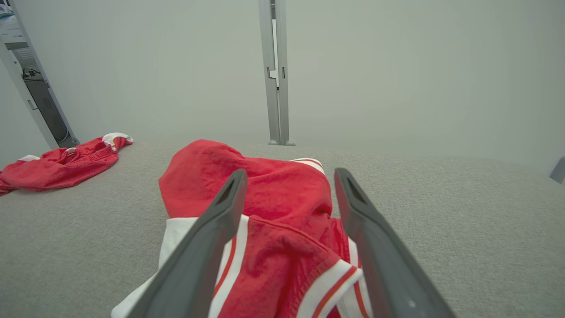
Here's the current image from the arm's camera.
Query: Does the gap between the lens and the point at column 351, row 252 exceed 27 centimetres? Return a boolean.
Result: false
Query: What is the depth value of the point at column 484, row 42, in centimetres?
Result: 57 centimetres
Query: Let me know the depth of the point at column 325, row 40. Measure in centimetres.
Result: 66 centimetres
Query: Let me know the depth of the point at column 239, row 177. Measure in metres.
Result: 0.10 metres
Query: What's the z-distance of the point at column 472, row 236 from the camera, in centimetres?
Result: 24 centimetres
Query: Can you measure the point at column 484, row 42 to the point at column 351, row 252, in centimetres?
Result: 73 centimetres
